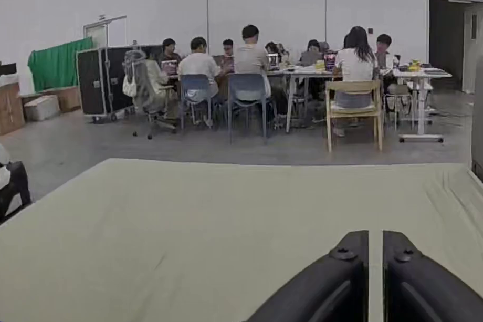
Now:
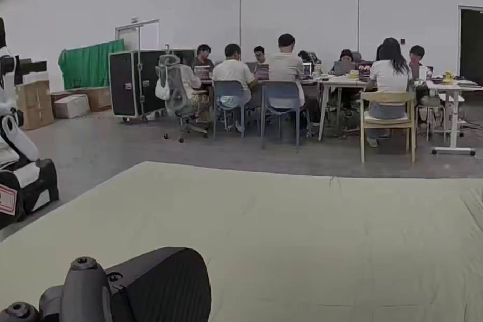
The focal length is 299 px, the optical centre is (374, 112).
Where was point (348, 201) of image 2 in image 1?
[307, 188]
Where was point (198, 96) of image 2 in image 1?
[165, 92]
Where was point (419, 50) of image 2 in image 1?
[386, 39]
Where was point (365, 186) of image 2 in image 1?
[325, 173]
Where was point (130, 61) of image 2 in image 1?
[98, 59]
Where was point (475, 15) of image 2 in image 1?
[443, 4]
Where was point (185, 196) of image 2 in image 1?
[147, 189]
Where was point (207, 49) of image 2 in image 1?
[172, 43]
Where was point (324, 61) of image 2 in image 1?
[291, 52]
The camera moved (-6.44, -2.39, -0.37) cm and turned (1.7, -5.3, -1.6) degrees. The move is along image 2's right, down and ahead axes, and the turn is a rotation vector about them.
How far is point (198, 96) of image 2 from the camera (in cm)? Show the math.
Same point in image 1: (165, 92)
Lens distortion: too large to triangulate
Estimated depth: about 359.0 cm
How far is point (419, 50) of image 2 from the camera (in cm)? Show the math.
Same point in image 1: (386, 39)
Lens distortion: small
With the camera's turn undone = (386, 39) rotated by (-1.7, 5.3, 1.6) degrees = (416, 49)
Shift in x = 416 - 419 = -3 px, too small to triangulate
Estimated depth: about 418.2 cm
